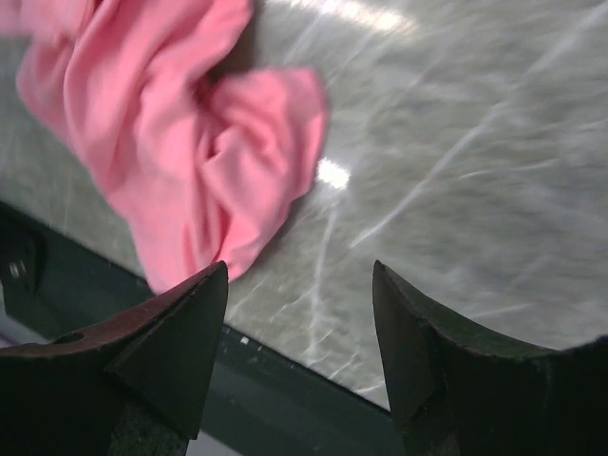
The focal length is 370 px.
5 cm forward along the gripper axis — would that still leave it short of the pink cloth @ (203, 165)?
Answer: yes
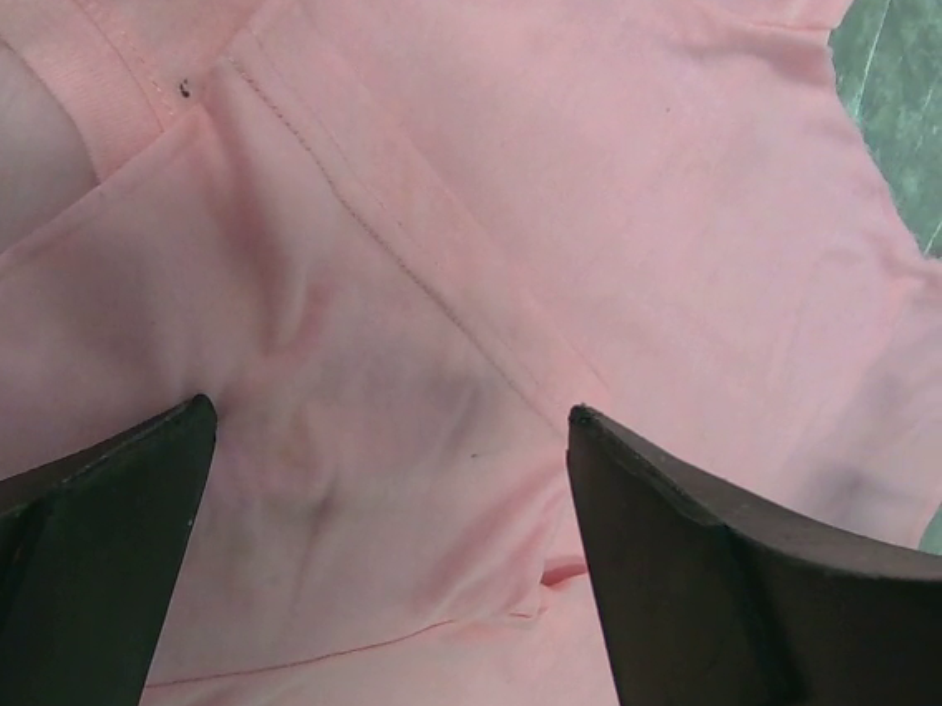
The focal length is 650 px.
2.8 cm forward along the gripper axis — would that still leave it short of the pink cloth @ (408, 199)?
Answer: yes
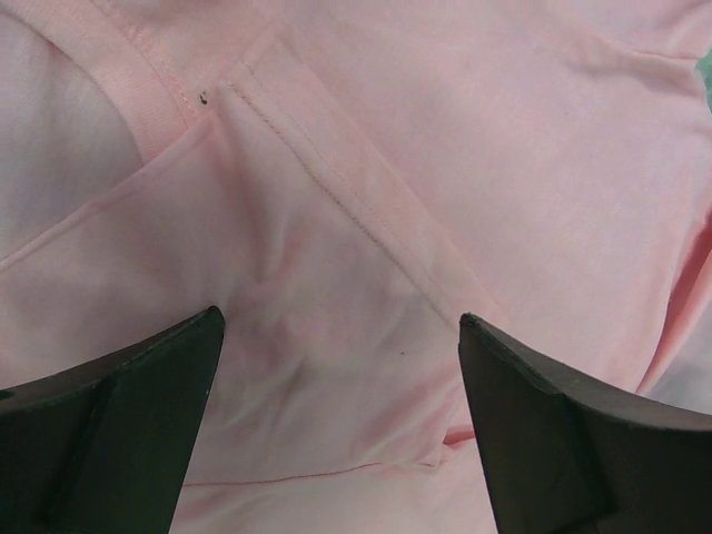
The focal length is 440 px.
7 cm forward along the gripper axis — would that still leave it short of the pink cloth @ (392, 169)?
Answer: no
